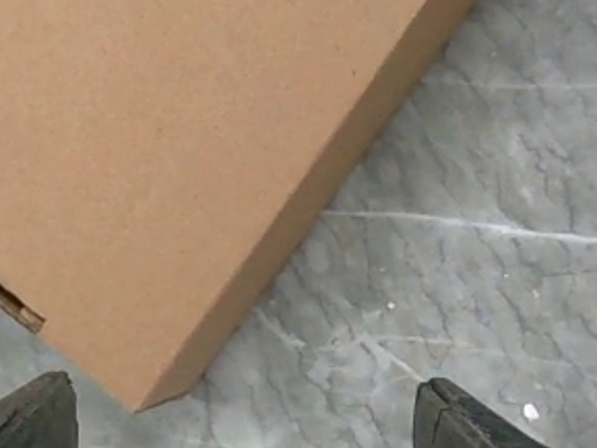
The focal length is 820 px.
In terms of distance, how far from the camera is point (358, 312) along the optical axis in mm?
230

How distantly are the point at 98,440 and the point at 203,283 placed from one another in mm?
83

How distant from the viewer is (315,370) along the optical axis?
0.756ft

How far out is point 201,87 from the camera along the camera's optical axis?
188 millimetres

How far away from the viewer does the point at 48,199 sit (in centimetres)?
19.1

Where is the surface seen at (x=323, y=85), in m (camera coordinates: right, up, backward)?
(0.005, 0.031, -0.185)

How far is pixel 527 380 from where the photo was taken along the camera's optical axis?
0.22 metres

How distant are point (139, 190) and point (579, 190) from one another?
11.9 centimetres

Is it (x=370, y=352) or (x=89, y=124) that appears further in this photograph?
(x=370, y=352)

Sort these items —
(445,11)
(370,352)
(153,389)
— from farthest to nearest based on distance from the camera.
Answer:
(370,352) > (445,11) > (153,389)

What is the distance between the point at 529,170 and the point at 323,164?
0.07 metres

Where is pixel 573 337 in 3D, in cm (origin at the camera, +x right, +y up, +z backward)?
(7.5, -3.1, -22.1)

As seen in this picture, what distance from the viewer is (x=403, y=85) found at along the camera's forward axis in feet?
0.72

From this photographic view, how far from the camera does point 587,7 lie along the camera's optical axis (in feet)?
0.76

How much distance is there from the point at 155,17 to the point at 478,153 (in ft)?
0.31

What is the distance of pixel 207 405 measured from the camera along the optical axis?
9.20 inches

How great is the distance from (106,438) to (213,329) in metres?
0.06

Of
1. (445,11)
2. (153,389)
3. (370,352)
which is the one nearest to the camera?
(153,389)

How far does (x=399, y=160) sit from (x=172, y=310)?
8.4cm

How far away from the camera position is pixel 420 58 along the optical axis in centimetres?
21.6

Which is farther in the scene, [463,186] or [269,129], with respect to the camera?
[463,186]

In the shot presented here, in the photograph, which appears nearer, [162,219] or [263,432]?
[162,219]

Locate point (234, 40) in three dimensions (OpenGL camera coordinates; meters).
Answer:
(-0.015, 0.041, -0.188)
